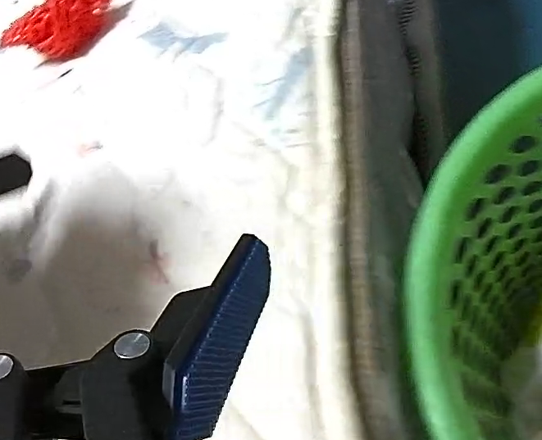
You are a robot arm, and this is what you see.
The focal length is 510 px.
Distance between the spot at pixel (x=457, y=9) and the spot at pixel (x=396, y=255) please
Answer in cm. Leave out the unit.
58.3

How far does the spot at pixel (x=253, y=344) lie from the point of view of this shot in cm? Leave out the unit.
18.5

What distance separates the spot at pixel (x=318, y=140) from the camera in cm? Leave out the unit.
22.1

I need to know: is the spot at pixel (x=136, y=315) over 10cm from the camera?
yes

How far from the camera would you say the spot at pixel (x=457, y=9) is in cm? Leave out the unit.
65.9

